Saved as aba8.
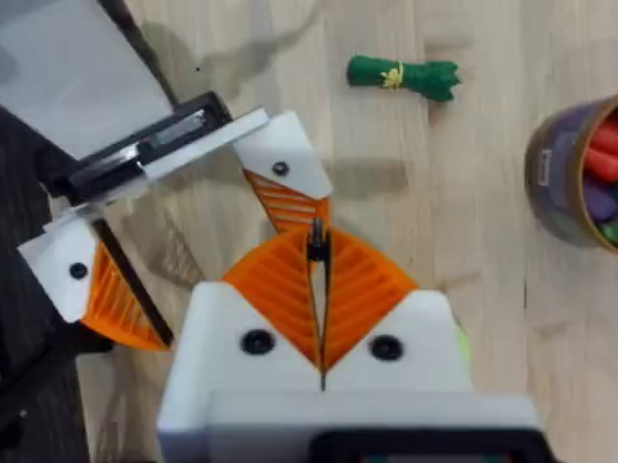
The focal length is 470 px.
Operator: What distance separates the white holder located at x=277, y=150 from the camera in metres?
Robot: Depth: 0.262m.
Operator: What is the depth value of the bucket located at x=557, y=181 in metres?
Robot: About 0.389m from the camera.
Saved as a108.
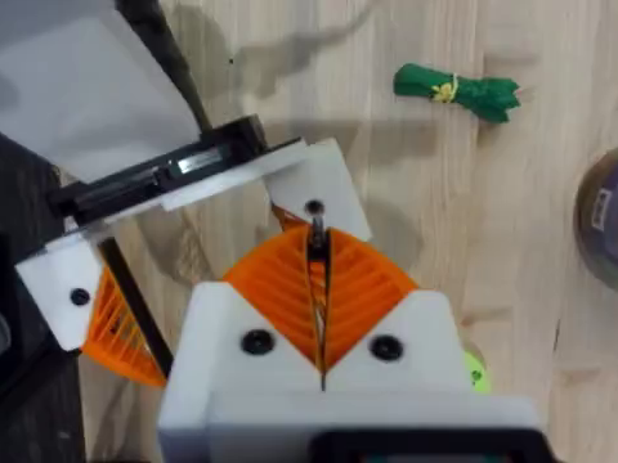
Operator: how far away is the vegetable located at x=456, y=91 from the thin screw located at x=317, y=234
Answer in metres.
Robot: It's about 0.246m.
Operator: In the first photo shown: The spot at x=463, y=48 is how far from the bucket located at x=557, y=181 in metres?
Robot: Approximately 0.148m.
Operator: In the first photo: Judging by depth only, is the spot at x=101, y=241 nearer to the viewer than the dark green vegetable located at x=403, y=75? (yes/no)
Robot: Yes
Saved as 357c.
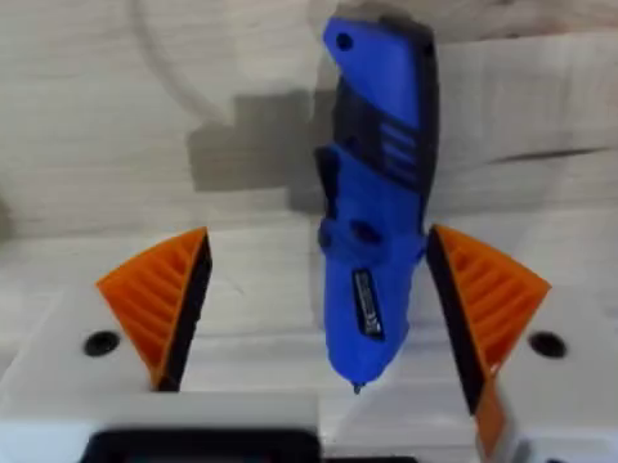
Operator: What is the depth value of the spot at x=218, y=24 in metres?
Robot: 0.206m or so.
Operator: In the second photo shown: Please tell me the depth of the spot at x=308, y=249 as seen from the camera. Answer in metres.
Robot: About 0.183m from the camera.
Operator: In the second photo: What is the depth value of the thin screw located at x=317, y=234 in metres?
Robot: Maybe 0.189m.
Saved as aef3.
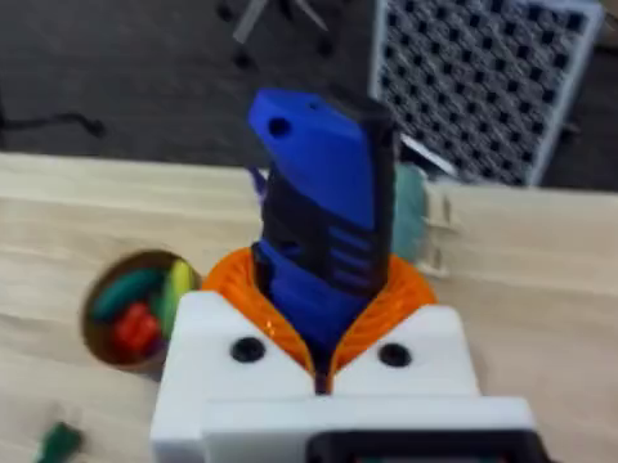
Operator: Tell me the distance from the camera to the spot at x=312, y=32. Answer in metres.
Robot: 2.180m from the camera.
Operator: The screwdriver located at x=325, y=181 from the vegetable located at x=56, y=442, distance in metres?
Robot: Close to 0.550m.
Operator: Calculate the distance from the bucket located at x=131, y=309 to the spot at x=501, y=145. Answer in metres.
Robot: Looks like 1.307m.
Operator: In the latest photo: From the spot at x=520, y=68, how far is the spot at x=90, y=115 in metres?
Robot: They're about 1.808m apart.
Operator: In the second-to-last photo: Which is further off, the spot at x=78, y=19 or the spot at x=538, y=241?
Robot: The farther one is the spot at x=538, y=241.
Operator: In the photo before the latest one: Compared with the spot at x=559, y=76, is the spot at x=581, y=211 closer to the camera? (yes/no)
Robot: No
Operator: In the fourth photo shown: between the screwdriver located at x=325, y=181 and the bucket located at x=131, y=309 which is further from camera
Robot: The bucket is more distant.
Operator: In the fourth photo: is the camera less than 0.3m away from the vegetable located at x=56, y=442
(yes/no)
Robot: No
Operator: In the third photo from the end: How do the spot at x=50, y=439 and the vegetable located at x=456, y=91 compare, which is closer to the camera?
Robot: The vegetable located at x=456, y=91 sits closer.
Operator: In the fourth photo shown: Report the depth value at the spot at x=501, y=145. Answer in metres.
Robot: Looks like 1.498m.
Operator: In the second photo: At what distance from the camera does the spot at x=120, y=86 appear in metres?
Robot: Somewhere near 0.164m.
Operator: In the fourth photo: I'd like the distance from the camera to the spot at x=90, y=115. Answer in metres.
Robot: The depth is 2.157m.
